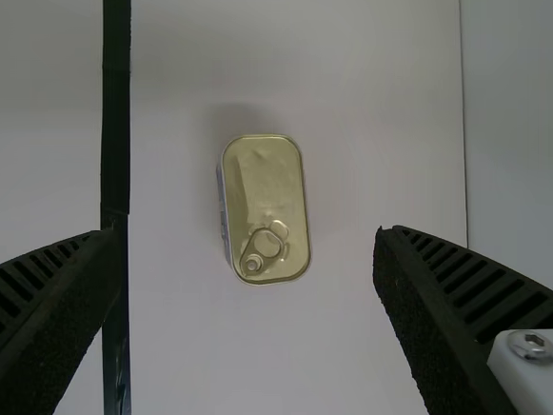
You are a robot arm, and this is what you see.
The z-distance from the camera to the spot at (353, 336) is 31.4 cm.
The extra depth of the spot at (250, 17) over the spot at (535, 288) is 22.7 cm.
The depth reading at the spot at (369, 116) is 33.1 cm.
